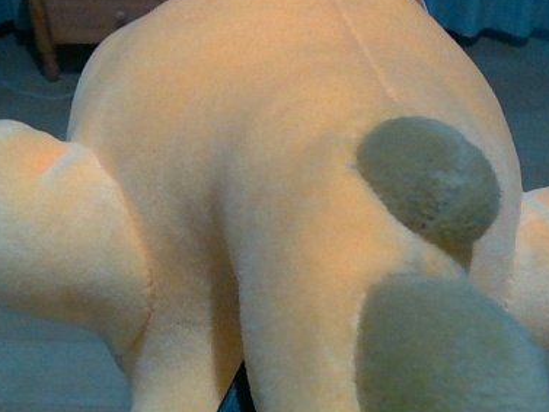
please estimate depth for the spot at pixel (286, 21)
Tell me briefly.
About 0.124 m from the camera.
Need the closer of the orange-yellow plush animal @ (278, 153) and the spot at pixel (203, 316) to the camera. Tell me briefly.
Looks like the orange-yellow plush animal @ (278, 153).
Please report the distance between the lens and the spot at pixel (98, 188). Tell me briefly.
Approximately 0.121 m.
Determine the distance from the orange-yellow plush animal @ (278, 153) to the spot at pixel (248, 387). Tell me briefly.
My estimate is 0.032 m.
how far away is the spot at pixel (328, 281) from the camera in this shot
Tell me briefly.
The camera is 0.064 m from the spot at pixel (328, 281).
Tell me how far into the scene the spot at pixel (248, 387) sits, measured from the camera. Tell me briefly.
Its depth is about 0.072 m.
